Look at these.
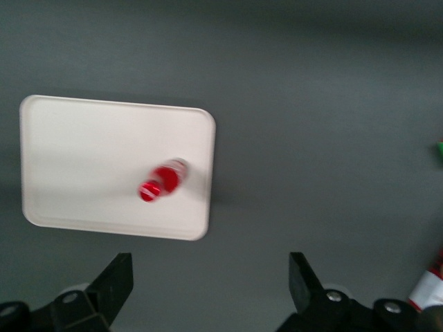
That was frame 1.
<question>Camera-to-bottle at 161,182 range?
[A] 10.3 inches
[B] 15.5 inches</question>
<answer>[B]</answer>
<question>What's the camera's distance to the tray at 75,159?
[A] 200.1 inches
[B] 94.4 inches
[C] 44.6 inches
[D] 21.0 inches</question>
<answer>[D]</answer>
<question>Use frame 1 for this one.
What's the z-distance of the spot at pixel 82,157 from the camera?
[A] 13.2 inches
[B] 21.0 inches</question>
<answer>[B]</answer>
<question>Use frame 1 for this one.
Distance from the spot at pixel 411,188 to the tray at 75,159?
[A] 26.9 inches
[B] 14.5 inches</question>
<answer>[A]</answer>
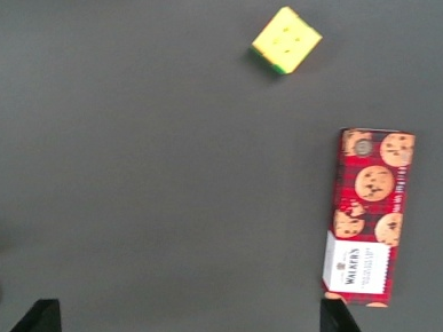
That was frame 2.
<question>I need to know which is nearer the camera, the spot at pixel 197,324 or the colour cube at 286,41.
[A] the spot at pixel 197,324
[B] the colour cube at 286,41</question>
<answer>[B]</answer>
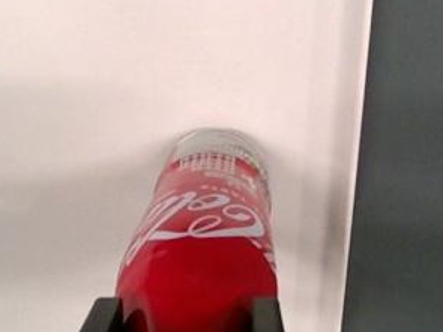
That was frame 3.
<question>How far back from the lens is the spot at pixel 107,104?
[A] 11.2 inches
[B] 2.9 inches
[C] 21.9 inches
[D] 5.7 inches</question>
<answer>[A]</answer>
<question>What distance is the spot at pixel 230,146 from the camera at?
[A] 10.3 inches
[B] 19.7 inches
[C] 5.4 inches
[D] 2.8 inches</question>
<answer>[A]</answer>
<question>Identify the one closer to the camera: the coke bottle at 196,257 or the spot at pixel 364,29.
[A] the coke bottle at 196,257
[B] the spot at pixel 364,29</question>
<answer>[A]</answer>
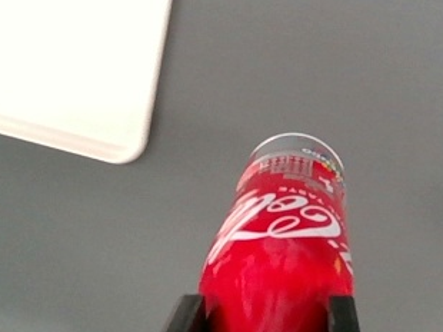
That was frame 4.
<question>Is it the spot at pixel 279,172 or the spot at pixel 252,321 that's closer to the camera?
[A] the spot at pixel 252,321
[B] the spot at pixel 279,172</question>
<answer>[A]</answer>
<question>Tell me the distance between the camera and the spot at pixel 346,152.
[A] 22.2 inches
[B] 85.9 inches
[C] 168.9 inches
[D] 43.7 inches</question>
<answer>[A]</answer>
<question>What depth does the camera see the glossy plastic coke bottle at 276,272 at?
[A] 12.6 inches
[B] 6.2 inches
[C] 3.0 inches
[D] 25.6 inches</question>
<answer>[B]</answer>
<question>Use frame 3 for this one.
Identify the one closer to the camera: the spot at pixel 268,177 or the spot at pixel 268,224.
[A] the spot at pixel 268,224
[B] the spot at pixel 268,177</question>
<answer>[A]</answer>
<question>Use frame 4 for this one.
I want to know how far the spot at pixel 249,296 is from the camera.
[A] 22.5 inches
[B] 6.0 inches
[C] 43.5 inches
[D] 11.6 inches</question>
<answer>[B]</answer>
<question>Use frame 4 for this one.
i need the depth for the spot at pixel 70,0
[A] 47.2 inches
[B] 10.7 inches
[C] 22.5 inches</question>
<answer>[C]</answer>
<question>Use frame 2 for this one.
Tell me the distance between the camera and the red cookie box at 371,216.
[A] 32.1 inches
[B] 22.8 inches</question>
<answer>[B]</answer>
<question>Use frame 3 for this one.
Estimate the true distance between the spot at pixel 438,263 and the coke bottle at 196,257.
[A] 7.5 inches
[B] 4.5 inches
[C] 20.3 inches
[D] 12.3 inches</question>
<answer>[A]</answer>
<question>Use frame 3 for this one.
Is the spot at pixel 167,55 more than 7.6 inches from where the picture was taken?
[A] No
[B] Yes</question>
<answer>[B]</answer>
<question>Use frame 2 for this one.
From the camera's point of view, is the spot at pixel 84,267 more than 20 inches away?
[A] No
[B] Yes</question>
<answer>[B]</answer>
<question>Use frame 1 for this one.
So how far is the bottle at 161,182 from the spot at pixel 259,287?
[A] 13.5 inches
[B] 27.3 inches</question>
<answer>[A]</answer>
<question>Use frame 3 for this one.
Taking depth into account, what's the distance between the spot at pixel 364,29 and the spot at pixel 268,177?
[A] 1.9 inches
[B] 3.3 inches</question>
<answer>[B]</answer>
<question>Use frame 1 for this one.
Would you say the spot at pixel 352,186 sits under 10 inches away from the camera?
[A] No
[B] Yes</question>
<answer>[A]</answer>
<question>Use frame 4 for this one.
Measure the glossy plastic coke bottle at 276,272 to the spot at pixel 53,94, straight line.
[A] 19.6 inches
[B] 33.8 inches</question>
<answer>[A]</answer>
